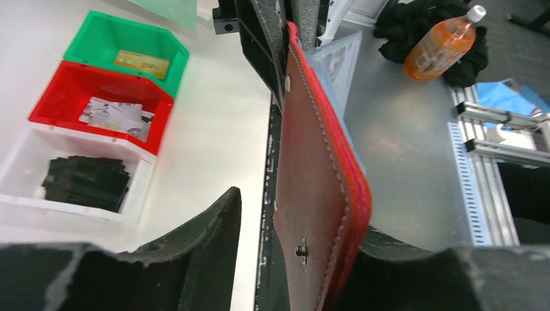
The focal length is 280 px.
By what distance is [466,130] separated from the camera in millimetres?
733

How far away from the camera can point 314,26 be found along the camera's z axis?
14.6cm

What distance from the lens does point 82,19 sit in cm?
59.2

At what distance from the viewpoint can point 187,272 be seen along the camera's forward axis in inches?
2.66

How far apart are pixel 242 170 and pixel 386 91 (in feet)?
1.425

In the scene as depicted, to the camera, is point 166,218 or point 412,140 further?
point 412,140

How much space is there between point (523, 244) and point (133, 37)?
0.966 m

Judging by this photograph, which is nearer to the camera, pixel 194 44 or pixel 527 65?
pixel 194 44

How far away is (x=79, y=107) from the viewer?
0.509 m

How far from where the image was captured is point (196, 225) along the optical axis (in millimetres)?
96

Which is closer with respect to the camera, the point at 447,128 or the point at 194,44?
the point at 194,44

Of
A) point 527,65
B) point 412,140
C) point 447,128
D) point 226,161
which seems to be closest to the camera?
point 226,161

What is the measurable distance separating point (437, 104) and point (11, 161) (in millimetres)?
885

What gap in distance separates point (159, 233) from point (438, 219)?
0.561m

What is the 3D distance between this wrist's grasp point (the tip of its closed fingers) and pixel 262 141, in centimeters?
43.4

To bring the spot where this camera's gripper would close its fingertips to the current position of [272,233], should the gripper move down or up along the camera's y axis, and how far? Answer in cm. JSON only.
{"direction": "down", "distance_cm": 12.2}

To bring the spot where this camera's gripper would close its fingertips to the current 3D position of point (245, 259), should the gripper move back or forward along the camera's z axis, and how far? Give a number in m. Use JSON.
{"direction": "forward", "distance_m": 0.333}

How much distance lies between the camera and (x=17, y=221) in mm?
424

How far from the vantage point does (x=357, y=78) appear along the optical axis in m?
0.714

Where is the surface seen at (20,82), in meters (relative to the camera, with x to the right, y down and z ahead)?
(-0.474, -0.135, 0.509)

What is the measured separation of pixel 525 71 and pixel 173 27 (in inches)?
120.13

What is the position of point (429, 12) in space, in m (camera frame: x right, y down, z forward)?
(0.407, -0.391, 0.755)

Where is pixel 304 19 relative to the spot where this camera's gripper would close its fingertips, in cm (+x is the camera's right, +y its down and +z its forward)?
(1.5, -8.9, -0.5)

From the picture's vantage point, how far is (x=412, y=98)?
73.3 centimetres

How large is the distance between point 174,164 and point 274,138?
204 millimetres

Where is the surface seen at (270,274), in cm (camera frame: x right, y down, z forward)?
(-1.6, 20.3, 48.0)

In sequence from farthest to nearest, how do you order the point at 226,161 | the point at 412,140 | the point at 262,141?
1. the point at 412,140
2. the point at 262,141
3. the point at 226,161
